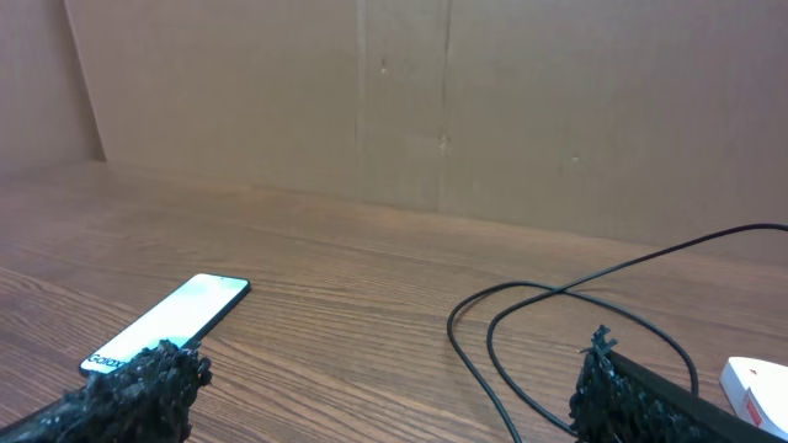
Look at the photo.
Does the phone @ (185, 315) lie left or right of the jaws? left
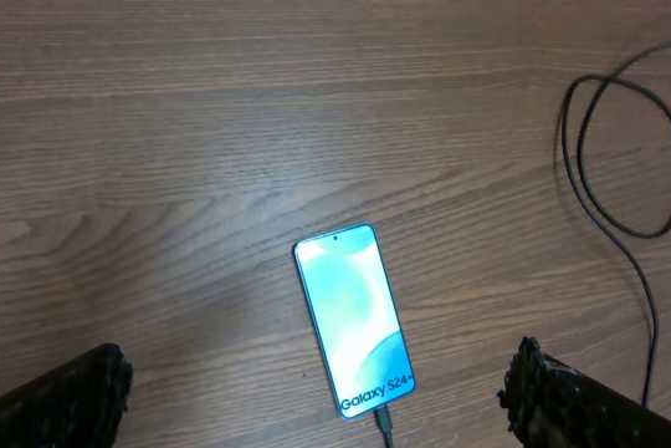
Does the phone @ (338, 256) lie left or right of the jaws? right
